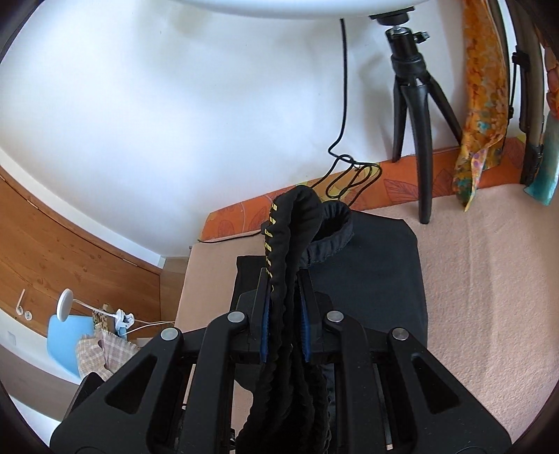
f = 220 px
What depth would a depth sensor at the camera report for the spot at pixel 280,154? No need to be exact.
332 mm.
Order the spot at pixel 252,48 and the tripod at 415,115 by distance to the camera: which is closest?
The tripod at 415,115.
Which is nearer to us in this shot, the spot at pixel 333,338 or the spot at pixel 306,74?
The spot at pixel 333,338.
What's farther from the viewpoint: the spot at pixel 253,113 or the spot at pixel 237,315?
The spot at pixel 253,113.
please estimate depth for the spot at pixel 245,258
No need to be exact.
394 mm.
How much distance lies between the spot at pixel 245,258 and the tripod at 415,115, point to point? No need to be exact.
348 mm.
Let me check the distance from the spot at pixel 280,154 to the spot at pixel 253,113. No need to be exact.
88 mm.
